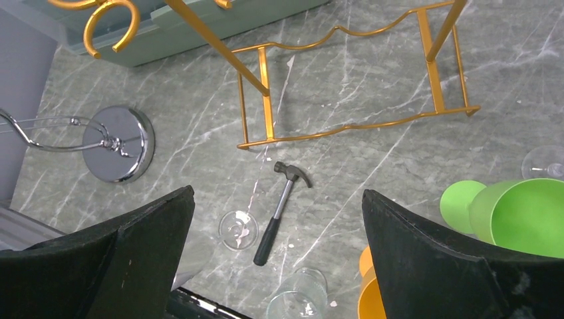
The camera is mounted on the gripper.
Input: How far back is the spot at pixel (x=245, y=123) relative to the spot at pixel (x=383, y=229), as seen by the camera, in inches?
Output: 14.6 inches.
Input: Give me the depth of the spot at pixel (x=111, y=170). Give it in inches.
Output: 20.5 inches.
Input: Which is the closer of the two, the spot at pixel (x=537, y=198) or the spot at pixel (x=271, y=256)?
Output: The spot at pixel (x=537, y=198).
